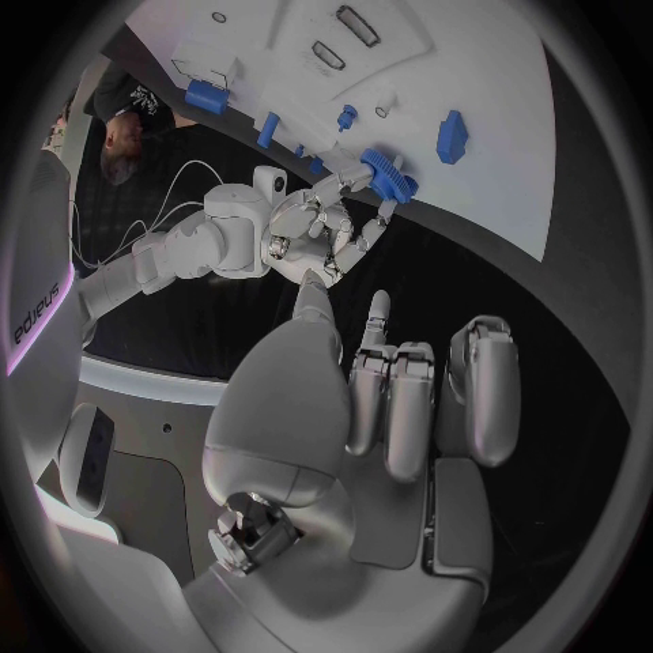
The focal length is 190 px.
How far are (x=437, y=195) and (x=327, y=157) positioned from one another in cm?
19.9

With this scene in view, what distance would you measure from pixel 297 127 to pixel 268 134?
0.038 m

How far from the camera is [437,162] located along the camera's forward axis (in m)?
0.127

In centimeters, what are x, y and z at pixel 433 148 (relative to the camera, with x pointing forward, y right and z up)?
(11.5, 9.0, 12.1)

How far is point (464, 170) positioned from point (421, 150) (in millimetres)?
42

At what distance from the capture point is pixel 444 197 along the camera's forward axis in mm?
168

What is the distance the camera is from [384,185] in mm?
174

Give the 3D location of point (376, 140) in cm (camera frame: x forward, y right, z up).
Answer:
(15.8, 5.3, 16.0)

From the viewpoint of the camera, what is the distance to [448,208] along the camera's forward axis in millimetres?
179

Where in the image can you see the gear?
(385, 176)

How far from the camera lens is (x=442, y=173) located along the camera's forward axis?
13.4 cm

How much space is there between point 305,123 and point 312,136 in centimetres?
2.2

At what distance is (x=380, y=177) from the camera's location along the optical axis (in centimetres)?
17.0

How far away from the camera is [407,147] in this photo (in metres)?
0.137

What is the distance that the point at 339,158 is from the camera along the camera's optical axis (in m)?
0.255
